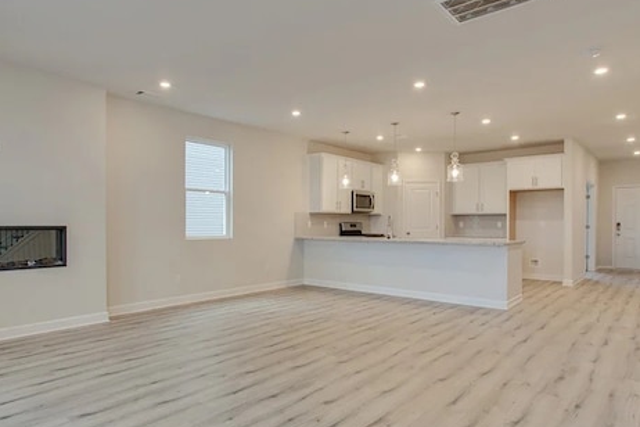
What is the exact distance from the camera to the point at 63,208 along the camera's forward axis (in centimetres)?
444

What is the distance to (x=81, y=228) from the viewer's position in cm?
459

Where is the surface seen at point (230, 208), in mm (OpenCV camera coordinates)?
(-1408, -71, 6638)

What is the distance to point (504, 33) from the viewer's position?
12.3 feet

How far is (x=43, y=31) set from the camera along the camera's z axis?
3424 mm

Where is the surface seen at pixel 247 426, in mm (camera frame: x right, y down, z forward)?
(-418, 1208, 2383)

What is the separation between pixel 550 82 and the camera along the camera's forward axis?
16.4ft

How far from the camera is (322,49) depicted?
3952mm

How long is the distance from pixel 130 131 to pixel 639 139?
8.64 meters

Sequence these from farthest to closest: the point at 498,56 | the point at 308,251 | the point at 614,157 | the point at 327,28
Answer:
the point at 614,157
the point at 308,251
the point at 498,56
the point at 327,28

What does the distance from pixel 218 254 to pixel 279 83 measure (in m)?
2.79

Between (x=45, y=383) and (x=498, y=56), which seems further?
(x=498, y=56)

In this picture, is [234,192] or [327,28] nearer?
[327,28]

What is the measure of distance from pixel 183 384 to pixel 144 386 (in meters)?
0.27

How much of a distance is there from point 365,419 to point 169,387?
4.48 feet

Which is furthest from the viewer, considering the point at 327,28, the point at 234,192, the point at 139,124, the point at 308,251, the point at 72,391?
the point at 308,251

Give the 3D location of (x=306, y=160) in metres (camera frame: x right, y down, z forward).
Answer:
(-0.27, -0.97, 8.03)

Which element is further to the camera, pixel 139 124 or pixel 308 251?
pixel 308 251

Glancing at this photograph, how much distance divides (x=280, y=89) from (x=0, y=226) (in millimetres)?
3273

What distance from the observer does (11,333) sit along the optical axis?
13.1 feet

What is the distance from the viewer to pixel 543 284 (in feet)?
27.1

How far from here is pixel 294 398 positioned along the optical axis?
278 centimetres

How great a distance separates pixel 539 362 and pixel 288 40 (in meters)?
3.40
